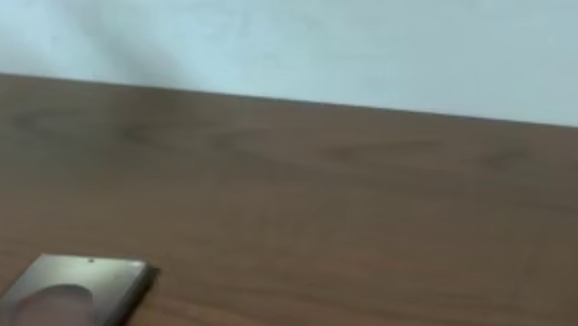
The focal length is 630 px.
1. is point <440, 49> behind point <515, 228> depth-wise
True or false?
True.
